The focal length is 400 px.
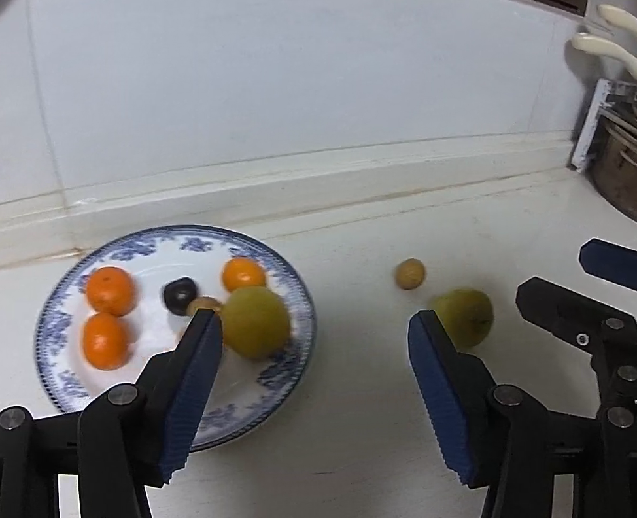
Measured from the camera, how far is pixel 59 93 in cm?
25.3

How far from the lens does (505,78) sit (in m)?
0.418

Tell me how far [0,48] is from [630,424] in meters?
0.394

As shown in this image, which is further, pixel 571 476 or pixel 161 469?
pixel 571 476

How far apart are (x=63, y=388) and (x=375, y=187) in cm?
35.5

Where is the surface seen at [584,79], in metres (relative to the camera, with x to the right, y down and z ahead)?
(0.417, -0.265, 0.476)

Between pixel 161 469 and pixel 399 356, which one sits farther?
pixel 399 356

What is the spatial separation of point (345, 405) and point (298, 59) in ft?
0.920

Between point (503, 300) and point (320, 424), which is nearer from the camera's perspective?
point (320, 424)

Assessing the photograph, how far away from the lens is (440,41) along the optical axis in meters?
0.355

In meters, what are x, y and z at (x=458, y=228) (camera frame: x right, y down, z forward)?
(0.152, -0.031, 0.416)

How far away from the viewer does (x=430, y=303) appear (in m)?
0.331

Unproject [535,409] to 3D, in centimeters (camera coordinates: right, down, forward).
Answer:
(4.6, 3.3, 7.3)

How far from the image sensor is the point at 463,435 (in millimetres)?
73

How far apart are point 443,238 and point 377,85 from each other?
6.67 inches

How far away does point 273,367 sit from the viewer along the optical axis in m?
0.262

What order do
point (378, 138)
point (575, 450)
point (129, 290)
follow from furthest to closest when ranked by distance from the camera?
point (378, 138), point (129, 290), point (575, 450)

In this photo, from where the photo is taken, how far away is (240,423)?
0.744 ft

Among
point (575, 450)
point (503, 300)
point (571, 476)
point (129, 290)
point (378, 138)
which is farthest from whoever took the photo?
point (378, 138)

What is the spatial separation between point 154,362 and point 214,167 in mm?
292

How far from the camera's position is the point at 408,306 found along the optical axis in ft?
1.072

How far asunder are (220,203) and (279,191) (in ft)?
0.195

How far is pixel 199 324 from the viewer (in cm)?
11.0
